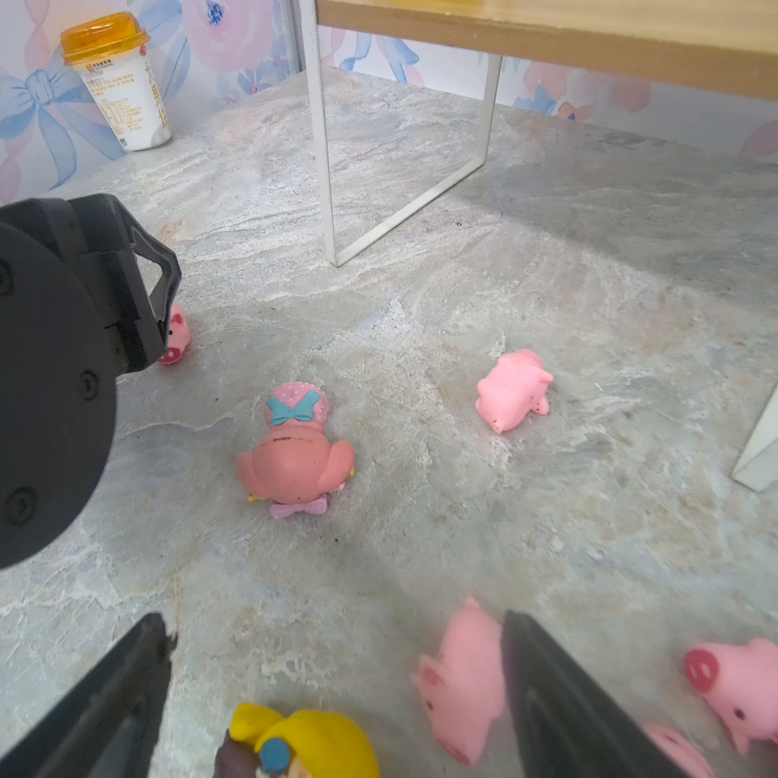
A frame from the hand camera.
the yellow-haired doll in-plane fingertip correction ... left by 1.1 cm, down by 7.4 cm
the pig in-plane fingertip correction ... right by 4.2 cm, down by 6.6 cm
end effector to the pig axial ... 3.5 cm
